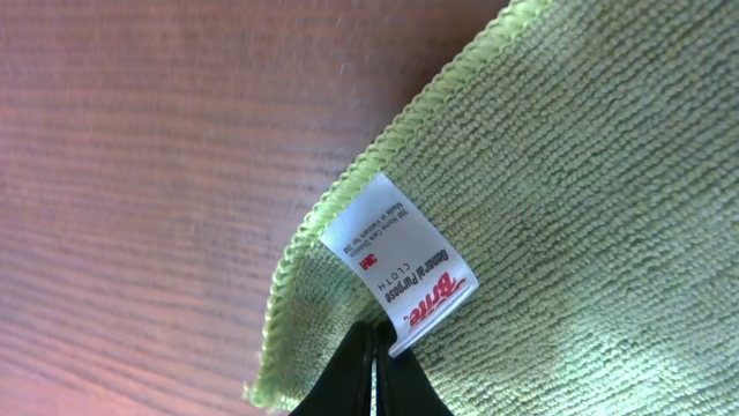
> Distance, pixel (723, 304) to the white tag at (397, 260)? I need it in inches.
2.5
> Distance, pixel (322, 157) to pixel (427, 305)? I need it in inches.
1.6
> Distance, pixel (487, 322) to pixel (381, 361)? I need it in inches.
1.1
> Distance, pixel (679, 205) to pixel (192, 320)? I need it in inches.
5.0
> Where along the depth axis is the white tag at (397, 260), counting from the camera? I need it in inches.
3.2
